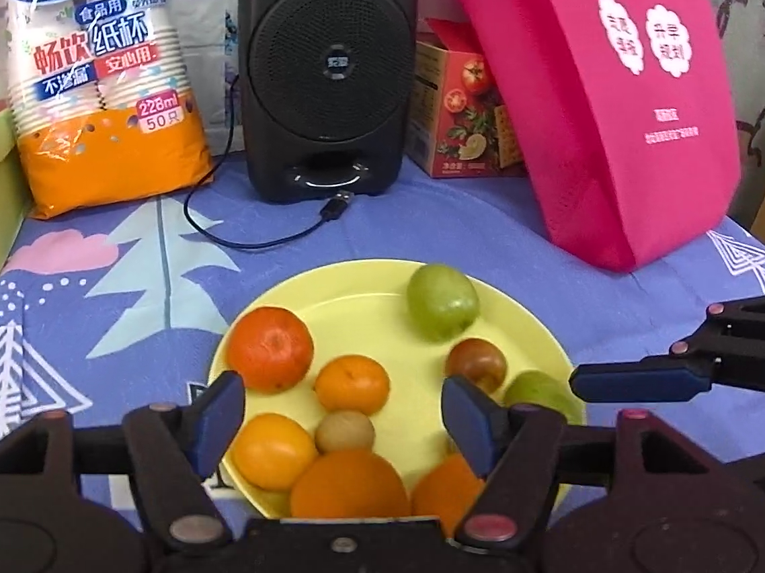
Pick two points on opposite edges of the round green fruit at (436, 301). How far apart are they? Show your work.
Actual size ≈ 3.8 cm
Endpoints: (409, 312), (474, 288)
Size in the image = √((474 - 409)² + (312 - 288)²) = 69 px
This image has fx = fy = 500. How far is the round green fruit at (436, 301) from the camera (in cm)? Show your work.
Depth = focal length · actual size / size in the image = 500 · 3.8 / 69 = 27.5 cm
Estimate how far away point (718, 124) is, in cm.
39.6
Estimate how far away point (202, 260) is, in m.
0.301
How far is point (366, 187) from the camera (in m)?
0.386
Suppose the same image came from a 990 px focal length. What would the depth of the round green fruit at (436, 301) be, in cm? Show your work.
Depth = focal length · actual size / size in the image = 990 · 3.8 / 69 = 54.5 cm
